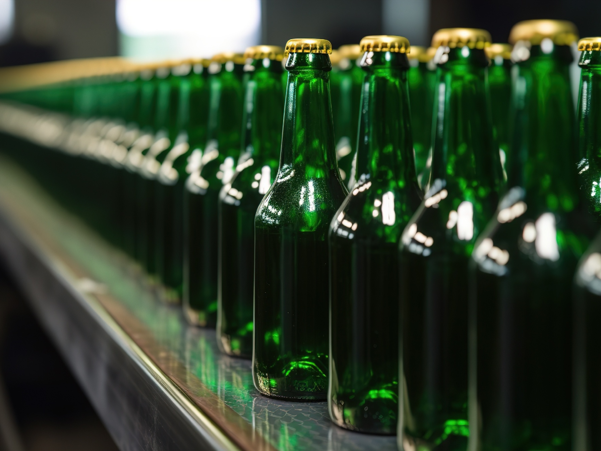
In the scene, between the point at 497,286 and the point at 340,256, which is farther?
the point at 340,256

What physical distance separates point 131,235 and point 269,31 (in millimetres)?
3757

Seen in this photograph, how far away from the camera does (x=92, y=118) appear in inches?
71.6

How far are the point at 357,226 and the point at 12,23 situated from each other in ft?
18.9

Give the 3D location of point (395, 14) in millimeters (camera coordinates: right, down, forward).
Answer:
(471, -1043, 4112)

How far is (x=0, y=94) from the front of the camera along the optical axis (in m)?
4.46

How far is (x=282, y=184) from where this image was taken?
0.67 meters

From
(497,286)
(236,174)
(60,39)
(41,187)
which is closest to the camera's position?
(497,286)

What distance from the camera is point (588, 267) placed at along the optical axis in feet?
1.22

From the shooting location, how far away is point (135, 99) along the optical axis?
54.9 inches

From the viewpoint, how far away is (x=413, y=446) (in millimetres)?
518

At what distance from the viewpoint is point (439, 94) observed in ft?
1.73

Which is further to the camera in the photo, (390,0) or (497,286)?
(390,0)

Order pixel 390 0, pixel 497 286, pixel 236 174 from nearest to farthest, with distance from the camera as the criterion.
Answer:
pixel 497 286, pixel 236 174, pixel 390 0

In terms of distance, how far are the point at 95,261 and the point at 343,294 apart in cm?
85

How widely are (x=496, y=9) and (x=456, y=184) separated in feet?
8.83

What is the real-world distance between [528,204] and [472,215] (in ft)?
0.23

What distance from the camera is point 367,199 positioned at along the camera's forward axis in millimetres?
574

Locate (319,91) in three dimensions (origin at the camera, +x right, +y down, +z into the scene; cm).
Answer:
(2, -11, 65)

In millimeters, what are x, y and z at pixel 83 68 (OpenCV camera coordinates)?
(-538, -388, 2056)

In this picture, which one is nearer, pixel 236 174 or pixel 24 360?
pixel 236 174

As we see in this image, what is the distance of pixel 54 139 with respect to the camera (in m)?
2.22

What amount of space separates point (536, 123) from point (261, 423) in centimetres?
31
